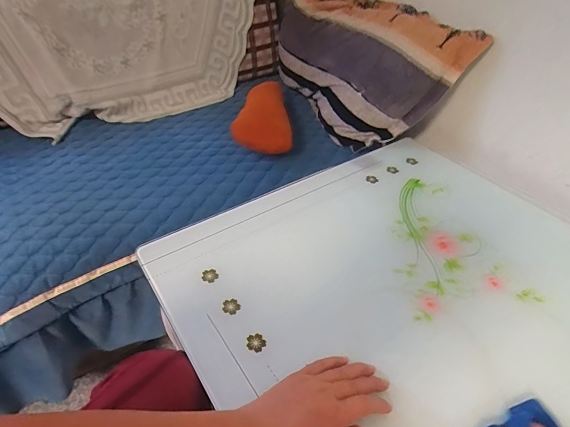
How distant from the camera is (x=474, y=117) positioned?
840mm

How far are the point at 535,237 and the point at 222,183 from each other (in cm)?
60.3

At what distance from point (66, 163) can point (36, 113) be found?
19.0 centimetres

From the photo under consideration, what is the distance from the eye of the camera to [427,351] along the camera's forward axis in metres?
0.503

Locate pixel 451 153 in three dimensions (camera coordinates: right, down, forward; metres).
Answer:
(0.400, -0.144, 0.885)

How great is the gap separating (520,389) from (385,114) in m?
0.577

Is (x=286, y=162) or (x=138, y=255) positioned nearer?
(x=138, y=255)

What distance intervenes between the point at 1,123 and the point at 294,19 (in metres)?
0.813

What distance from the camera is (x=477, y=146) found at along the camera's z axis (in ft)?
2.753

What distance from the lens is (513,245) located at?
25.00 inches

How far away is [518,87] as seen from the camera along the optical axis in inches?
29.87

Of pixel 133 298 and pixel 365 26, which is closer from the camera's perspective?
pixel 133 298

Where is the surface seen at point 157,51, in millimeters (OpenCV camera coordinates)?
(-344, -440, 997)

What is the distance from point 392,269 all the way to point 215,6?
2.856ft

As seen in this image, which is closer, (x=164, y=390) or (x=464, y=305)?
(x=164, y=390)

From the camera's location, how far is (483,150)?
2.726ft

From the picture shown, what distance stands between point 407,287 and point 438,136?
490mm

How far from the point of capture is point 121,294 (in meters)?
0.694

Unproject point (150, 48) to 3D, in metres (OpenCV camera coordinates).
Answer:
(-0.362, -0.443, 0.990)

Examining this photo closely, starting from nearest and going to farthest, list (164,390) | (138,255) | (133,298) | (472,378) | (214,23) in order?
(164,390) → (472,378) → (138,255) → (133,298) → (214,23)

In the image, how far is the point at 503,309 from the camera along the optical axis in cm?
54.8

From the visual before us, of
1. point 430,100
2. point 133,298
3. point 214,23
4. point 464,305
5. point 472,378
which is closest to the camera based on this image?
point 472,378

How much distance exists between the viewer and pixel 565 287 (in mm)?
566
